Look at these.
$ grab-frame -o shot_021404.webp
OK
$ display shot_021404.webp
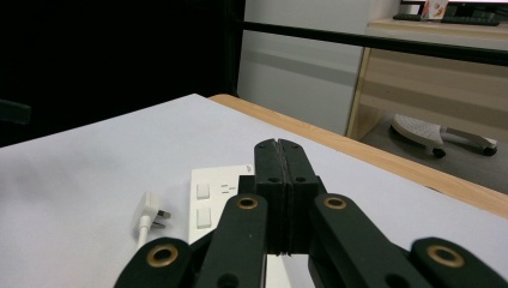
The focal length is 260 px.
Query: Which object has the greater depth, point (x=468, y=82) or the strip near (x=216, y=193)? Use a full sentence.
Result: Of point (x=468, y=82) and the strip near (x=216, y=193), the one sitting further away is point (x=468, y=82).
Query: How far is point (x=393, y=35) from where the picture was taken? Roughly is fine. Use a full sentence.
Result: In this image, the depth of point (x=393, y=35) is roughly 117 cm.
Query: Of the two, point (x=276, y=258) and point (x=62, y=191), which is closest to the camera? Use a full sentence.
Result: Between point (x=62, y=191) and point (x=276, y=258), the nearer to the camera turns out to be point (x=276, y=258).
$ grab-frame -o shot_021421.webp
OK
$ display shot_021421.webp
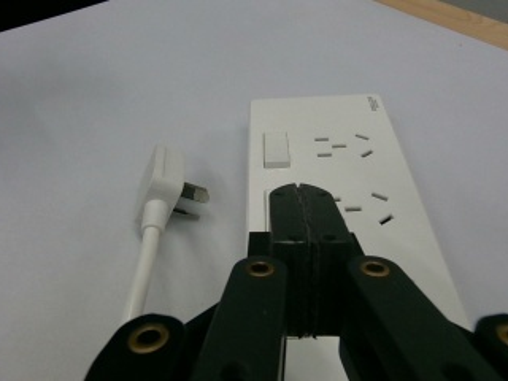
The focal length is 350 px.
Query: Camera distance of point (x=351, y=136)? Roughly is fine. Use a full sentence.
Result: The depth of point (x=351, y=136) is 19 cm.
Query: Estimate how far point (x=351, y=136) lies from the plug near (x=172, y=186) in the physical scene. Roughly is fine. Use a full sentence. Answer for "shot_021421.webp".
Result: Measured in 3D, the distance from the plug near (x=172, y=186) to point (x=351, y=136) is 10 cm.
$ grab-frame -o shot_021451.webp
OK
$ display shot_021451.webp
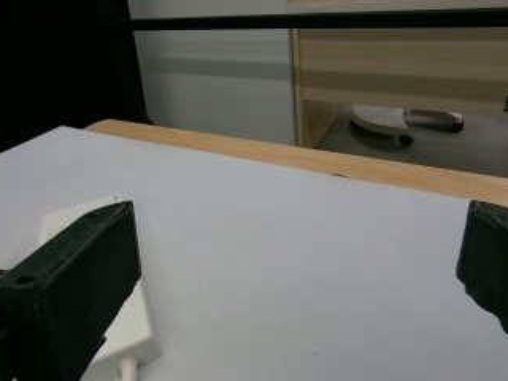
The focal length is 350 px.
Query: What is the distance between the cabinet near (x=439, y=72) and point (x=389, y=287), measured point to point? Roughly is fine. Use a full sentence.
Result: The actual distance between the cabinet near (x=439, y=72) and point (x=389, y=287) is close to 122 cm.
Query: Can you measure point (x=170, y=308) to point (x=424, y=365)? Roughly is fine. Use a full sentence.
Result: The straight-line distance between point (x=170, y=308) and point (x=424, y=365) is 19 cm.
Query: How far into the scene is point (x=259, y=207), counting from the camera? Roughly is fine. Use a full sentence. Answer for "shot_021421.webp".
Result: The camera sees point (x=259, y=207) at a depth of 17 cm.
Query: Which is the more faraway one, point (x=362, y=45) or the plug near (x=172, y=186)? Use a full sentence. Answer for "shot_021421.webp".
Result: Out of point (x=362, y=45) and the plug near (x=172, y=186), the one further from the camera is point (x=362, y=45).
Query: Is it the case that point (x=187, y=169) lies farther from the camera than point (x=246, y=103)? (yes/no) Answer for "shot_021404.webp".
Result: No
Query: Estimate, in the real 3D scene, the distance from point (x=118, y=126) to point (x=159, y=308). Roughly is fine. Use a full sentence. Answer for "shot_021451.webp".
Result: The 3D distance between point (x=118, y=126) and point (x=159, y=308) comes to 53 cm.
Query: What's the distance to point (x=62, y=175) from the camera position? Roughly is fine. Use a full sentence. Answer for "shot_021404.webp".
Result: The distance from the camera to point (x=62, y=175) is 37 cm.
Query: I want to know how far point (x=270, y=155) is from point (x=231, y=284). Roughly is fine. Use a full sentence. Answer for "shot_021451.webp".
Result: Measured in 3D, the distance from point (x=270, y=155) to point (x=231, y=284) is 28 cm.
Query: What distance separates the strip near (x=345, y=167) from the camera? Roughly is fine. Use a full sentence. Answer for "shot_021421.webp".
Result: Along the camera's viewing axis, the strip near (x=345, y=167) is 18 cm out.
